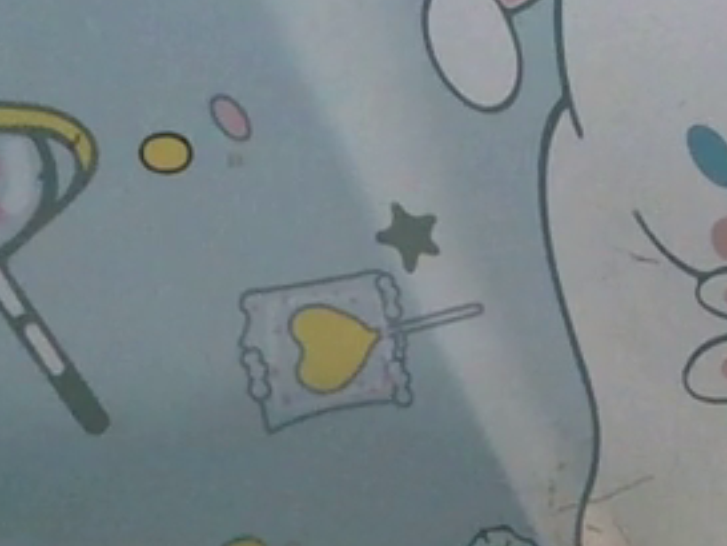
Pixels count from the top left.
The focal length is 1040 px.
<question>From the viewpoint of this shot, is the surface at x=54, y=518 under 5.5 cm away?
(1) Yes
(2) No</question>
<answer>(2)</answer>
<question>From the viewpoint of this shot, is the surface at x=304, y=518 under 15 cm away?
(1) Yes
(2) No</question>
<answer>(1)</answer>
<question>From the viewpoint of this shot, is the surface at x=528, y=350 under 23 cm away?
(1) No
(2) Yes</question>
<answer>(2)</answer>
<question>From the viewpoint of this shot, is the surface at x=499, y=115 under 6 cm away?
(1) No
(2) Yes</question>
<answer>(1)</answer>
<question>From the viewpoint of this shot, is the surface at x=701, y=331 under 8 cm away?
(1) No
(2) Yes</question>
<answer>(1)</answer>
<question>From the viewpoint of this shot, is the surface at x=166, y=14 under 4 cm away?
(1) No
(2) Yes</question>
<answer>(1)</answer>
